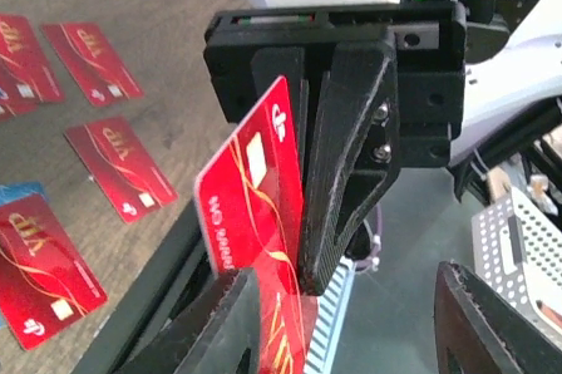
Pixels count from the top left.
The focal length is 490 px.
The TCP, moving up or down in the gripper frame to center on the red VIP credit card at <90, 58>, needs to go 2.4 inches down.
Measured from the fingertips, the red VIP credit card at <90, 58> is 15.8 inches away.
